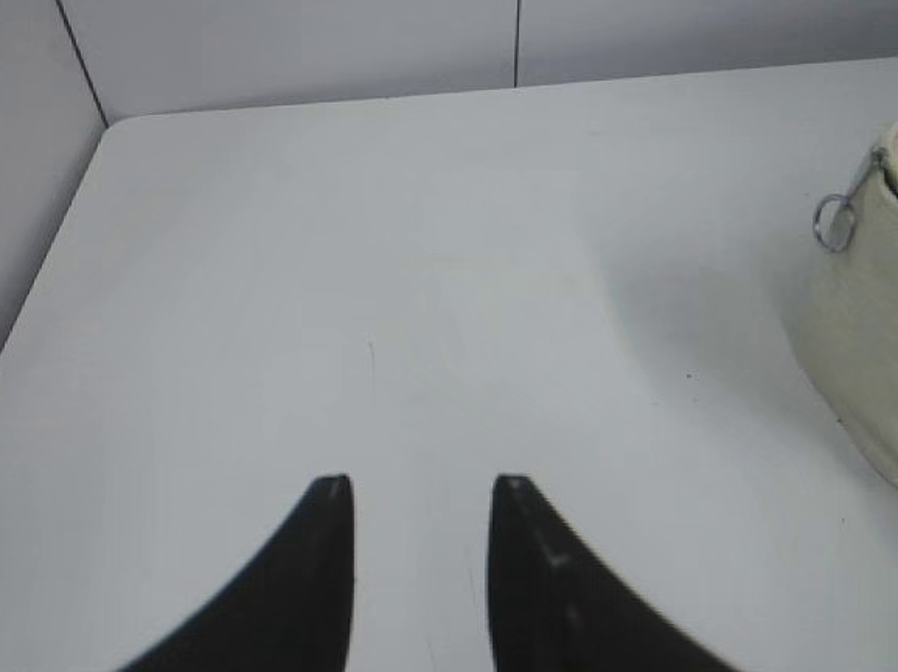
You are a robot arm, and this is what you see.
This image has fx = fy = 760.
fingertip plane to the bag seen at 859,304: 262 millimeters.
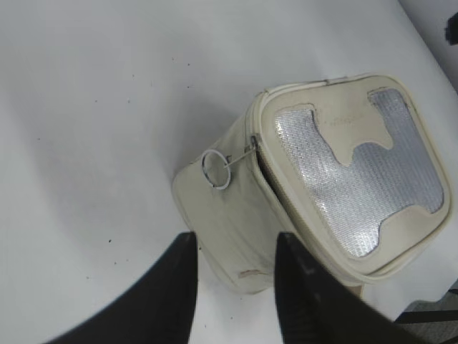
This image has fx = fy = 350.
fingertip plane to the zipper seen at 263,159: 107 millimeters.
